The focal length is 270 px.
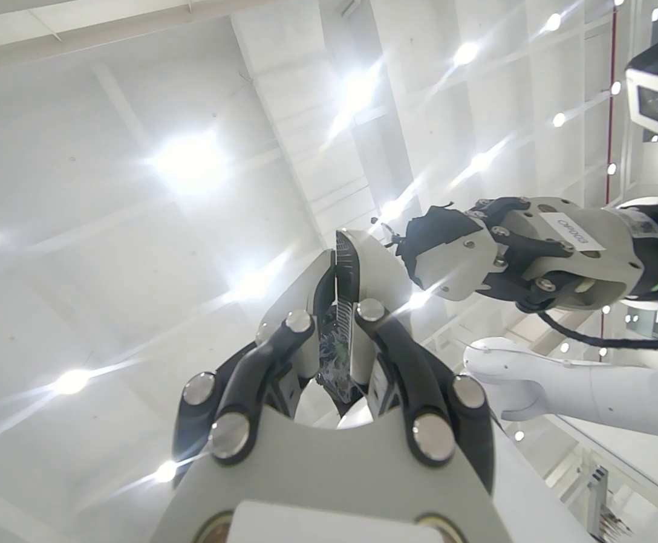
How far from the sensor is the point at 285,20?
1811mm

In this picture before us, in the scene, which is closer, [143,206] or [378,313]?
[378,313]

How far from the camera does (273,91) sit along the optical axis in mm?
1962

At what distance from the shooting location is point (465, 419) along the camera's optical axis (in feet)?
0.241

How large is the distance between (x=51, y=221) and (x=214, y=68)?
1.586m

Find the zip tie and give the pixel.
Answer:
[388, 229]

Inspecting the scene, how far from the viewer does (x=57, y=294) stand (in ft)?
6.783

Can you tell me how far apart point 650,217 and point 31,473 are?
12.087 ft

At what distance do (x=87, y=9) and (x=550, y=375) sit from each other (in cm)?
246.8

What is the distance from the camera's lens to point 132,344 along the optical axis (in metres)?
2.341

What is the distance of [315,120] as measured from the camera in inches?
84.67

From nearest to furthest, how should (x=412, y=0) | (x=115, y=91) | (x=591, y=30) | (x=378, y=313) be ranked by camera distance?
(x=378, y=313), (x=115, y=91), (x=412, y=0), (x=591, y=30)

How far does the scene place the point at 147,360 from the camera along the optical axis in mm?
2424

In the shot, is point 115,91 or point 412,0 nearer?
point 115,91

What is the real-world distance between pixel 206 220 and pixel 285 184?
74.7cm

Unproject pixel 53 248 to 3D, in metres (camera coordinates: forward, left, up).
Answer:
(1.905, 1.890, 0.172)

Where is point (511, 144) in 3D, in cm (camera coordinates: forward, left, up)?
(314.6, -229.0, 159.5)

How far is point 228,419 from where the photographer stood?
0.068 m
